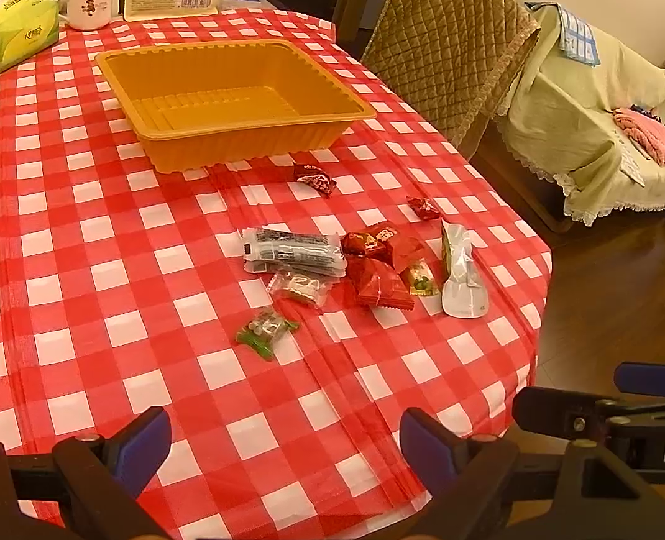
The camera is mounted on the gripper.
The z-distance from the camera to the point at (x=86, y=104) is 50 cm.
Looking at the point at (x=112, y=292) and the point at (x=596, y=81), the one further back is the point at (x=596, y=81).
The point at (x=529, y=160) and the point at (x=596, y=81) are 86 cm apart.
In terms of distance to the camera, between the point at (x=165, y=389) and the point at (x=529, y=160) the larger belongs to the point at (x=529, y=160).
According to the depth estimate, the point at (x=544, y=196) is 214 cm from the camera.
